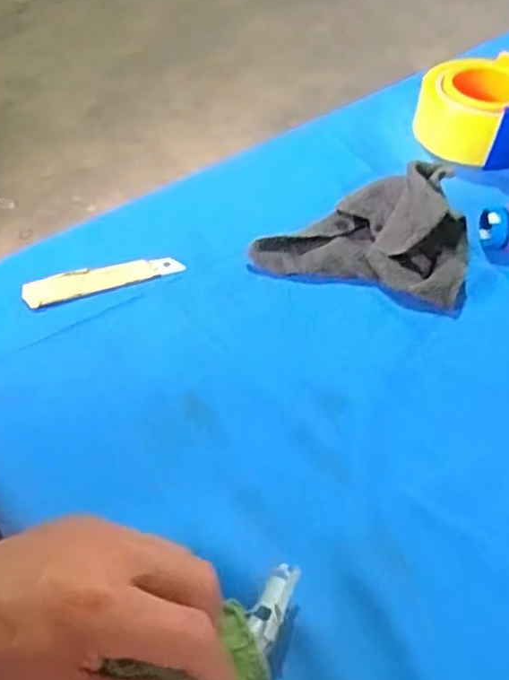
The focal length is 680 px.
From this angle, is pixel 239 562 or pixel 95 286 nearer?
pixel 239 562

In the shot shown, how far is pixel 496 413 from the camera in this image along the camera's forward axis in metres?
0.441

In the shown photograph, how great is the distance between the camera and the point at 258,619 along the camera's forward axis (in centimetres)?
33.1

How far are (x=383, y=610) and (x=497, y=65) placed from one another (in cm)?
46.4

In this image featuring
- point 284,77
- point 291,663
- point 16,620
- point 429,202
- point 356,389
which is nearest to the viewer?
point 16,620

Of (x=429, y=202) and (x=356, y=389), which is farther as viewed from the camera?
(x=429, y=202)

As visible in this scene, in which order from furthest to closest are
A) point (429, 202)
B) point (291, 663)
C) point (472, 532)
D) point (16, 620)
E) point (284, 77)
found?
point (284, 77), point (429, 202), point (472, 532), point (291, 663), point (16, 620)

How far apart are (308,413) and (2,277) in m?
0.237

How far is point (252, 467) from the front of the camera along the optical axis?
40.1cm

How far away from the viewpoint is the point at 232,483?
0.395 meters

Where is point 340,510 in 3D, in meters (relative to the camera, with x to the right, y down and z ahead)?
(0.046, 0.094, 0.389)

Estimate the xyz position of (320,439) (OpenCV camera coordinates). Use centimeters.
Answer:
(3.8, 5.9, 41.7)

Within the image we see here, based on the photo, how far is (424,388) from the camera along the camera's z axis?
44.4 cm

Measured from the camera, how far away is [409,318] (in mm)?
481

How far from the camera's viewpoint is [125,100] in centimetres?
169.7

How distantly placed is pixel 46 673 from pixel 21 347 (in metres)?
0.236

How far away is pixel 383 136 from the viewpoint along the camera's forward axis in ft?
1.982

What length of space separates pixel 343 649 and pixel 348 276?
24.8 centimetres

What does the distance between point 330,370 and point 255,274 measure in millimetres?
97

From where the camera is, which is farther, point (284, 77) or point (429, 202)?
point (284, 77)

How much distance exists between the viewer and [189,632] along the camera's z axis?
26.7cm

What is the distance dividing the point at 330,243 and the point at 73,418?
22.7 centimetres

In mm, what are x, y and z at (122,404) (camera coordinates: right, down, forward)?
(-84, 40, 422)
